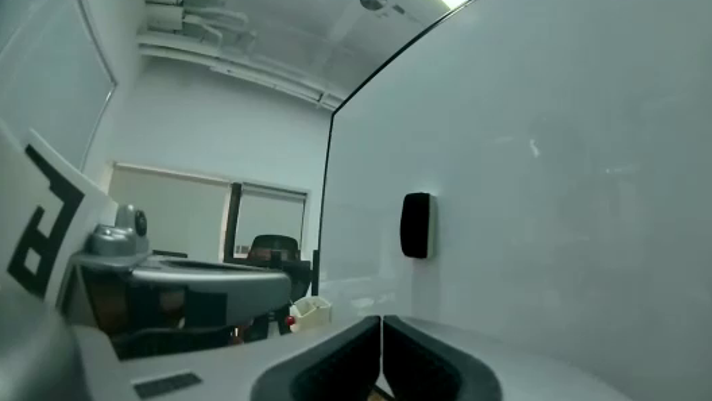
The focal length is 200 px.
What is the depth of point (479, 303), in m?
0.257
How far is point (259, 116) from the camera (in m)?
1.954
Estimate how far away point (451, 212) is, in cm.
31.6
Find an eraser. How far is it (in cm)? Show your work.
Pixel: (414, 227)
Edge pixels: (418, 193), (418, 258)
Apparent size = 258 − 193 = 65 px
Physical size ≈ 11.1 cm
Distance = focal length × physical size ÷ apparent size = 200 × 11.1 ÷ 65 = 34.2 cm
